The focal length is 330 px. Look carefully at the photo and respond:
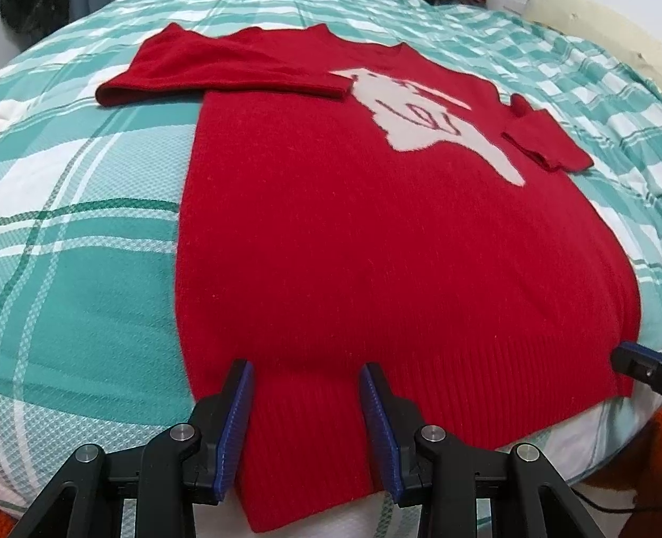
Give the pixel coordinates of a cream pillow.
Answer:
(625, 38)

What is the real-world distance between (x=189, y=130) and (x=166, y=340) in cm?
13.4

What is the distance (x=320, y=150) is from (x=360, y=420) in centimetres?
13.8

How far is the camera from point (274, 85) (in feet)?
0.71

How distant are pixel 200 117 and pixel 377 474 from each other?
0.21m

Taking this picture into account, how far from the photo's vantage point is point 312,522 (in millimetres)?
80

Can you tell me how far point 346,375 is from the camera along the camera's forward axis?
0.11 meters

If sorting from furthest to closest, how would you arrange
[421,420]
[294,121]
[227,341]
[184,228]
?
[294,121] → [184,228] → [227,341] → [421,420]

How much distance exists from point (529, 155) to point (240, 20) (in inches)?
18.13

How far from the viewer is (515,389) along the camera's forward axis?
0.385 ft

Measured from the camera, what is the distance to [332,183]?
157 millimetres

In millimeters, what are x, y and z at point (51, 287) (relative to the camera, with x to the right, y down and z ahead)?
(-114, 6, 98)

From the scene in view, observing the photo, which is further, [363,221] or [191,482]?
[363,221]

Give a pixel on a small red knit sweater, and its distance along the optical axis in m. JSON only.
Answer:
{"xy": [360, 234], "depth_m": 0.140}

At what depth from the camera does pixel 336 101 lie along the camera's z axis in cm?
22.6

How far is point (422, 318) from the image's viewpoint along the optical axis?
123 millimetres

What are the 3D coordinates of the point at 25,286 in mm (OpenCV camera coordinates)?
(-130, 5, 94)

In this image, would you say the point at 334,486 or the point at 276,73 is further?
the point at 276,73

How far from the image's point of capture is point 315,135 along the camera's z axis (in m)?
0.18
